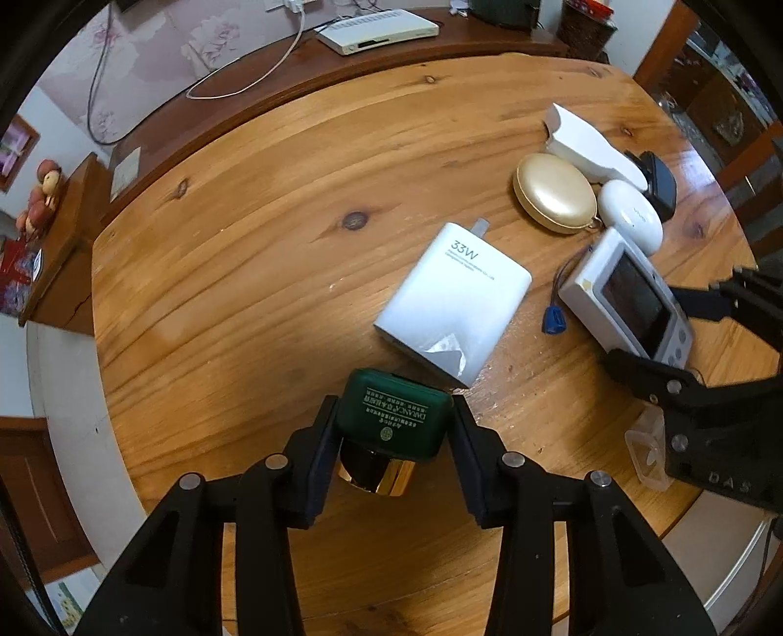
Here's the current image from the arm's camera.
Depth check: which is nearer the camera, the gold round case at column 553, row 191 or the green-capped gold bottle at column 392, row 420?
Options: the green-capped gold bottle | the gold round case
the green-capped gold bottle
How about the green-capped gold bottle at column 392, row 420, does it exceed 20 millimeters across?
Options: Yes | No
Yes
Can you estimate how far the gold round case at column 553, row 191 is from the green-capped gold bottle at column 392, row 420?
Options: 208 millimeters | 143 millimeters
143 millimeters
